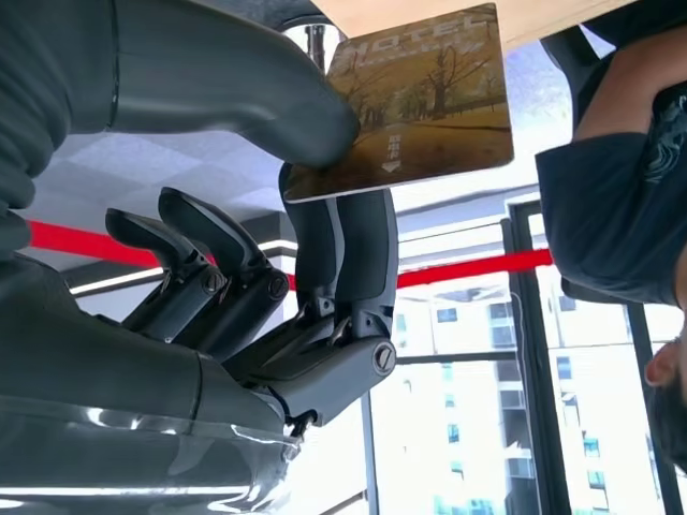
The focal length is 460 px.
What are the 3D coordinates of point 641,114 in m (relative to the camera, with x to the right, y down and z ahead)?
(0.391, -0.188, 0.622)

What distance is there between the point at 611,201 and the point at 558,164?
0.277 ft

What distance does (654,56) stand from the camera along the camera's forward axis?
0.623 m

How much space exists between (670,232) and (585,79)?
0.283 m

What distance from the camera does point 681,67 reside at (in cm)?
61.4

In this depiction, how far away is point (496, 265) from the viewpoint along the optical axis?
1.196 meters

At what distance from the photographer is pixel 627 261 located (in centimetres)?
61.8

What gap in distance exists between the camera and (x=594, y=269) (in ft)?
2.079

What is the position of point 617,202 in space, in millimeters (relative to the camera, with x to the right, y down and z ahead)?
(359, -72, 619)

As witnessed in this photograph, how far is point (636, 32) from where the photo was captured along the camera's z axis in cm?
66.0

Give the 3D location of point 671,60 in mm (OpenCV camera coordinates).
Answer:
(424, -255, 615)

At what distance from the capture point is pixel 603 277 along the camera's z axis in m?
0.633

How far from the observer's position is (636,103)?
2.047 feet

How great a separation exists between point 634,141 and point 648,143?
1.9cm

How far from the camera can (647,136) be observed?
2.039 feet

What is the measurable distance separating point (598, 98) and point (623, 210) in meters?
0.166
